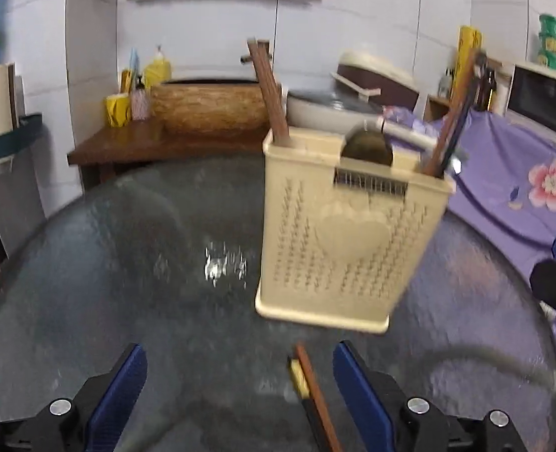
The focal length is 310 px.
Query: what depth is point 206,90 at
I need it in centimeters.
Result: Roughly 67.7 cm from the viewpoint.
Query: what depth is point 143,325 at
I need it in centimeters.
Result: Roughly 24.7 cm from the viewpoint.
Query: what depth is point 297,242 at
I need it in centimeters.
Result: Roughly 23.2 cm from the viewpoint.
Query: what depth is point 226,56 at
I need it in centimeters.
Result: Roughly 100.5 cm from the viewpoint.
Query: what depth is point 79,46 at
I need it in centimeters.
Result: Roughly 62.6 cm from the viewpoint.
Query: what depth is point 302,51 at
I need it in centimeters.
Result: Roughly 103.1 cm from the viewpoint.
